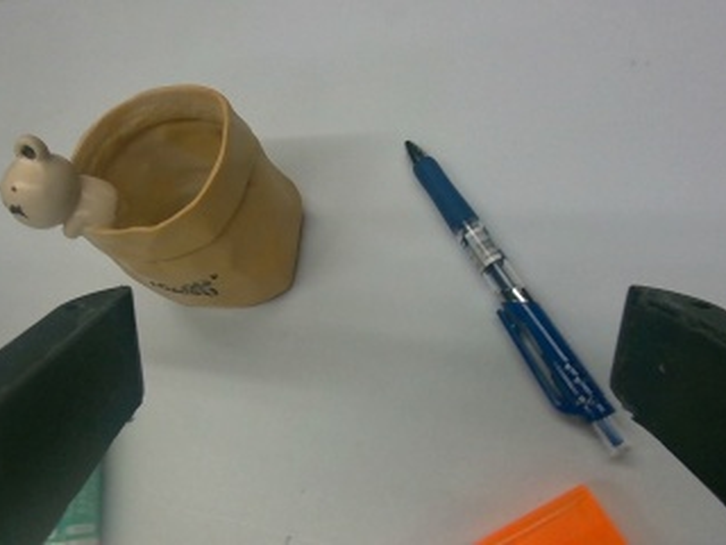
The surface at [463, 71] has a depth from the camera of 24.5 centimeters.
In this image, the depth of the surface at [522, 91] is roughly 23.0 centimeters.
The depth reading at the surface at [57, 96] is 35.3 centimeters.
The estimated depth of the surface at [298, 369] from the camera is 20.8 centimeters.
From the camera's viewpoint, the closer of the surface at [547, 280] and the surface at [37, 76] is the surface at [547, 280].
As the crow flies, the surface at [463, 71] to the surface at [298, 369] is 16.3 centimeters.
